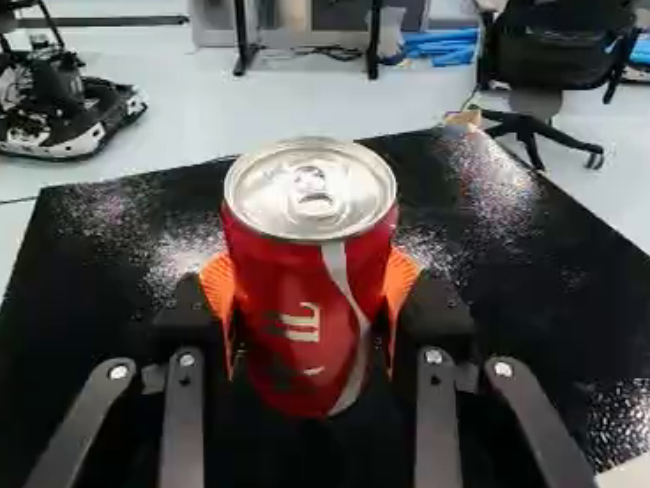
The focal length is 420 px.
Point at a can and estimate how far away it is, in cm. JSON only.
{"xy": [308, 202], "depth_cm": 12.9}
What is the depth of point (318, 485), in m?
0.202
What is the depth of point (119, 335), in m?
0.272
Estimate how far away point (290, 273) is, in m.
0.125
